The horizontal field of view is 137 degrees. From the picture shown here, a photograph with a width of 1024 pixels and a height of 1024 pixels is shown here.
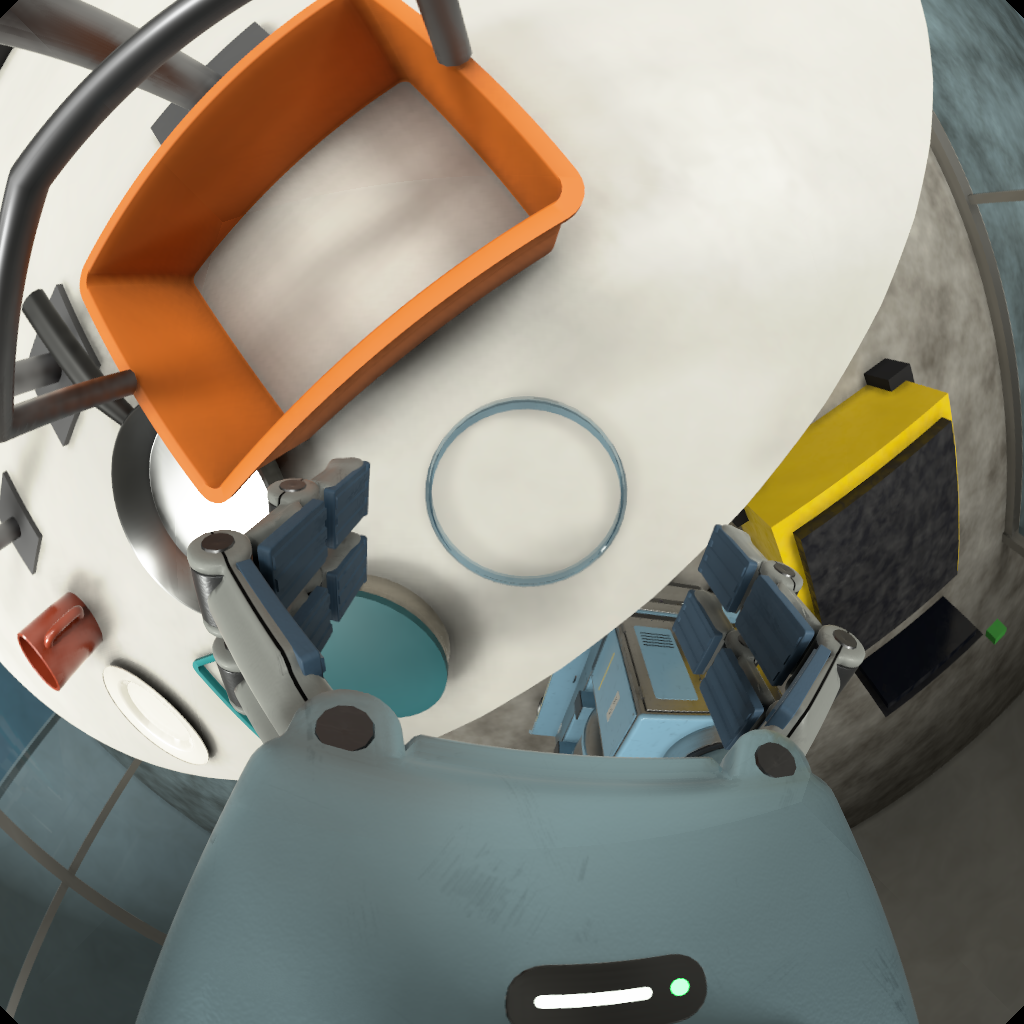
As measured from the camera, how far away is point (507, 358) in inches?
8.16

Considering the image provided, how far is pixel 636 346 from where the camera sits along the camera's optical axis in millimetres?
202

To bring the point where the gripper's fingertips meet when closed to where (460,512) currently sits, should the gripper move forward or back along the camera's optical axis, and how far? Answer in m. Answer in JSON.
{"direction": "forward", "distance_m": 0.095}

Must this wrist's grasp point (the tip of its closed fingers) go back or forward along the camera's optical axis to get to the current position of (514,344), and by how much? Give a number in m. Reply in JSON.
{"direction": "forward", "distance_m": 0.056}

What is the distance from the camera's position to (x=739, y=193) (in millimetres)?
161

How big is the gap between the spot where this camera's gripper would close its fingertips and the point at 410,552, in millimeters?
129

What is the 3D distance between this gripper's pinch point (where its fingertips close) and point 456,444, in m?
0.101

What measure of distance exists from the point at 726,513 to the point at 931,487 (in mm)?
1143

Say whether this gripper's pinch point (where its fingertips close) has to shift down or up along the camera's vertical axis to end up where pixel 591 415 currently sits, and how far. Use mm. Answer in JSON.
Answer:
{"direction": "up", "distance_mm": 65}

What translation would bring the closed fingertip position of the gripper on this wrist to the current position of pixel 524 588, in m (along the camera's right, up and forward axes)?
(-0.001, -0.033, 0.115)

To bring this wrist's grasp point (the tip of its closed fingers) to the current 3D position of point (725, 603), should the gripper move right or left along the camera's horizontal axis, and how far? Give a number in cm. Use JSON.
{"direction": "right", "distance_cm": 6.0}

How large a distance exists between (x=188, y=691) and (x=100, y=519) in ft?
0.674

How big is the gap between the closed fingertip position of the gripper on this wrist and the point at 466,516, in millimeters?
103

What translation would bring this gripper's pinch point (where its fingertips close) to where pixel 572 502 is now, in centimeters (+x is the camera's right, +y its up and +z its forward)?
(2.5, 2.0, 9.0)

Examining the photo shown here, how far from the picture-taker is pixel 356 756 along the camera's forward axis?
42 mm

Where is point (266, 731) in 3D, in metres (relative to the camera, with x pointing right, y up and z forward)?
(-0.053, -0.047, 0.073)

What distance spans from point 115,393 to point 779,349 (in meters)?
0.324

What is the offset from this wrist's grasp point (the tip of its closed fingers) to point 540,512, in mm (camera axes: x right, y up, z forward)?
(7, 14, 94)

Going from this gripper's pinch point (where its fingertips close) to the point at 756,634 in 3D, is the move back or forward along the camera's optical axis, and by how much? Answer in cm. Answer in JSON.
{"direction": "back", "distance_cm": 4.3}

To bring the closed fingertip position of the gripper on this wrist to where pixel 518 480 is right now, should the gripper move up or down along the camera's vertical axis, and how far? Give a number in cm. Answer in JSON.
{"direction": "up", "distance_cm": 3.2}
